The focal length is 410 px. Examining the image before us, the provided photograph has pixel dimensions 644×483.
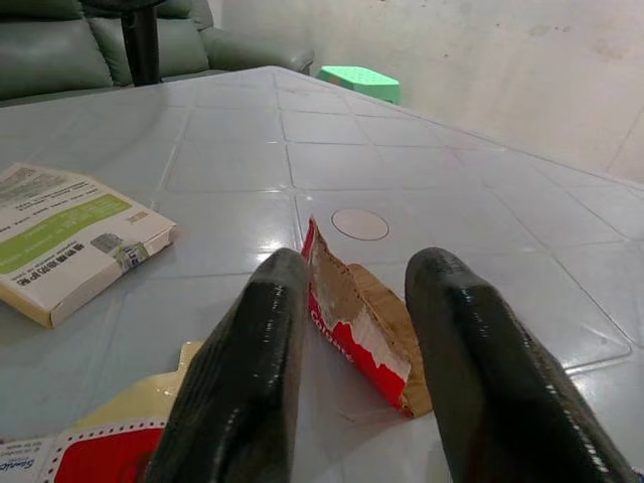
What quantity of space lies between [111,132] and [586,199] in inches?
21.64

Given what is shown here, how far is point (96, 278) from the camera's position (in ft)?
0.736

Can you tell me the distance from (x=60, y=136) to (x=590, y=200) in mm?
591

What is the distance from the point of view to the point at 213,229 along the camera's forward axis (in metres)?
0.306

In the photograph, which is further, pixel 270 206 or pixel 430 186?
pixel 430 186

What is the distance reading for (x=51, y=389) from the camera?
18.5cm

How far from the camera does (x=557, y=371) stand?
6.3cm

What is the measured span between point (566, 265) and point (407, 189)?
0.531 feet

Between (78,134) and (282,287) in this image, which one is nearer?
(282,287)

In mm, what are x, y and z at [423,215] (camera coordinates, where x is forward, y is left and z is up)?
(383, -96, 21)

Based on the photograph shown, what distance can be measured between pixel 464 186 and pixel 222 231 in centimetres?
28.6

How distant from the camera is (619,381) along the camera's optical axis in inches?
9.74

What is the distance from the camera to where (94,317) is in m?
0.221

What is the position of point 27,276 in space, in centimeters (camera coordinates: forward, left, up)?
(21.4, 15.5, -2.0)

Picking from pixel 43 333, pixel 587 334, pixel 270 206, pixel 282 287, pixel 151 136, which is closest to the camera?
pixel 282 287

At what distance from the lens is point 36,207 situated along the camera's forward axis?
25.4cm

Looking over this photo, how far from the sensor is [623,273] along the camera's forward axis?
1.176 feet
